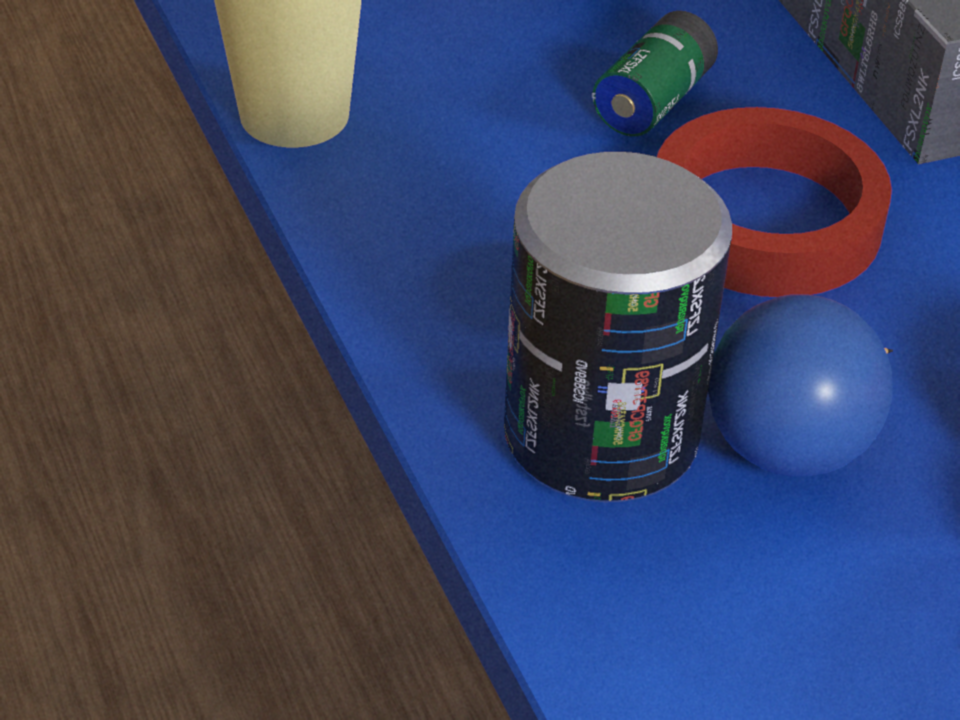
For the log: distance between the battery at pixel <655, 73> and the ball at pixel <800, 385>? About 22.8 cm
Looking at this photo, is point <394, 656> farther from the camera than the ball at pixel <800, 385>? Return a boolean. True
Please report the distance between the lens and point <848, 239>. About 74.7 cm
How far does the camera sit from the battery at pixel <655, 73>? About 81.7 cm
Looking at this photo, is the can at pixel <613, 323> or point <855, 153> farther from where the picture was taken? Point <855, 153>
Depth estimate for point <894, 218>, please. About 79.6 cm
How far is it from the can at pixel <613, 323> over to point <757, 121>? About 23.3 cm
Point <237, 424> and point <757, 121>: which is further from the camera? Point <237, 424>
